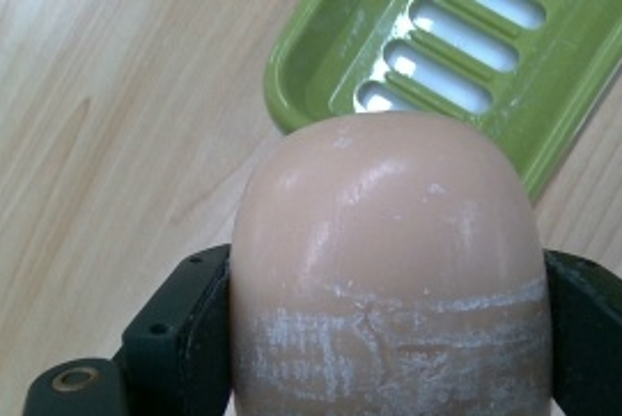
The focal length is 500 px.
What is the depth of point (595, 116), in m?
0.177
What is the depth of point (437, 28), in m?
0.175
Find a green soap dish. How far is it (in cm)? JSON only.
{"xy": [506, 63], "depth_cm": 17.2}
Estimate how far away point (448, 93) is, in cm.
17.4
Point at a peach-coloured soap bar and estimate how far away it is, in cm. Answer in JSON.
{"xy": [391, 322], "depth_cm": 6.8}
